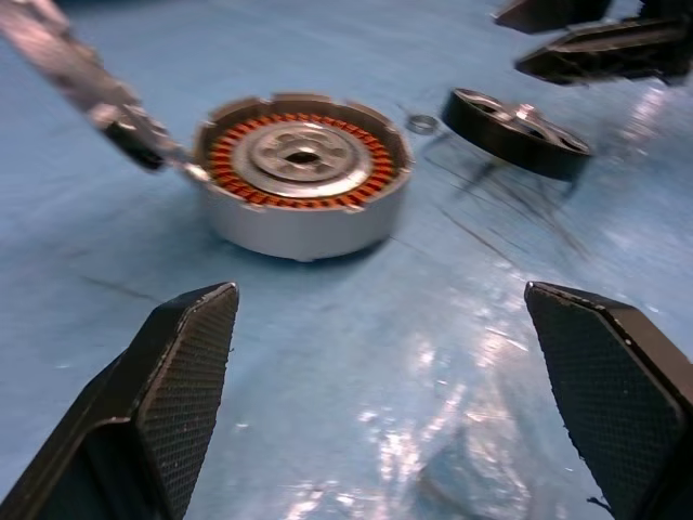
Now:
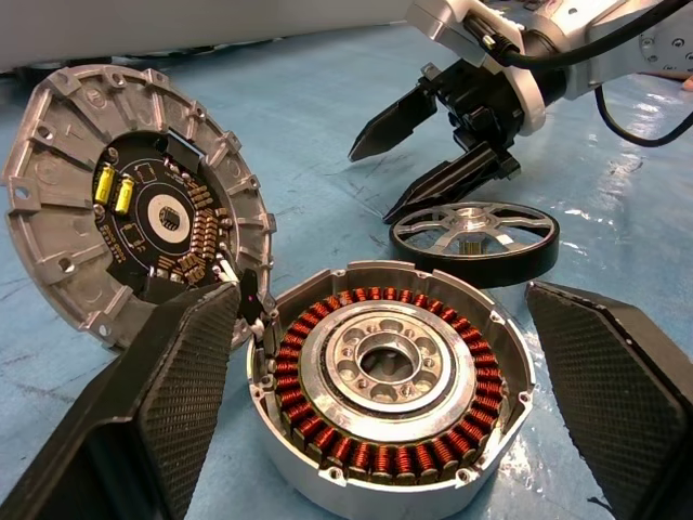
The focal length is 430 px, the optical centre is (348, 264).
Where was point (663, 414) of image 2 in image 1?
on the gripper
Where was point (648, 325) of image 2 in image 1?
on the gripper
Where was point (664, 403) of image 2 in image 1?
on the gripper
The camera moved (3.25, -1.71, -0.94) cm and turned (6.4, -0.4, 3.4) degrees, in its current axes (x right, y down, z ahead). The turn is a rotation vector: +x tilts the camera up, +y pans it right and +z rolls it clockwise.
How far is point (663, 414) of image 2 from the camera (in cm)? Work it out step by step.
Same point in image 1: it moves with the camera, so can't triangulate
Depth: about 6.0 cm
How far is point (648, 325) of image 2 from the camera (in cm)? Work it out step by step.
Same point in image 1: it moves with the camera, so can't triangulate
Depth: about 7.0 cm
